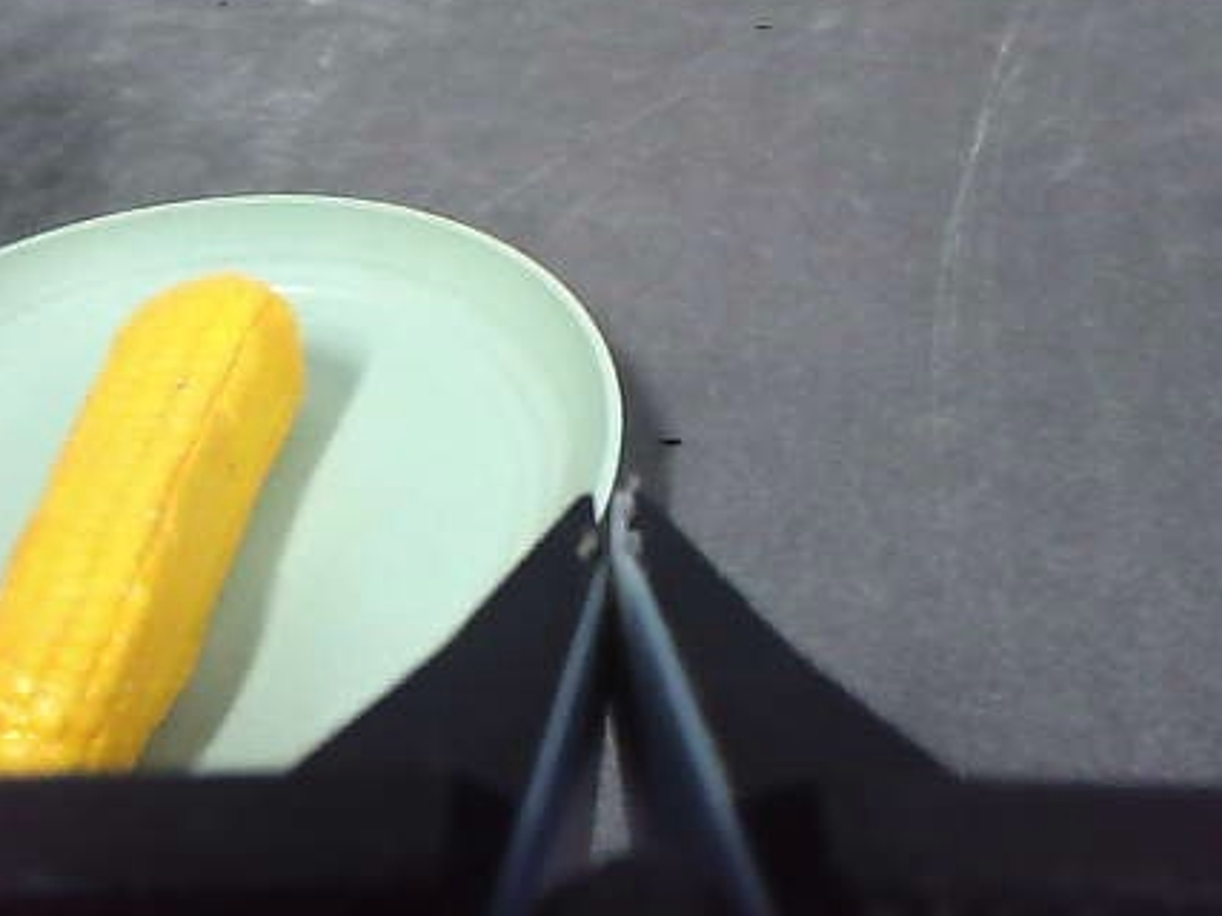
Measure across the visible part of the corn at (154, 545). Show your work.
Physical span ≈ 3.9 cm
Endpoints: (42, 495), (225, 577)
Span in pixels = √((225 - 42)² + (577 - 495)²) = 201 px
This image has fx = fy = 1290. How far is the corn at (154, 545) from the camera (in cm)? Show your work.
Depth = focal length × physical span / span in pixels = 1290 × 3.9 / 201 = 25.0 cm
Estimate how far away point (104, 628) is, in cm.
22.9
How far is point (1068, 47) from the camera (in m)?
0.488
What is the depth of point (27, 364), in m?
0.335
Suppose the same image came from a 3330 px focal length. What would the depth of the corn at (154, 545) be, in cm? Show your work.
Depth = focal length × physical span / span in pixels = 3330 × 3.9 / 201 = 64.6 cm
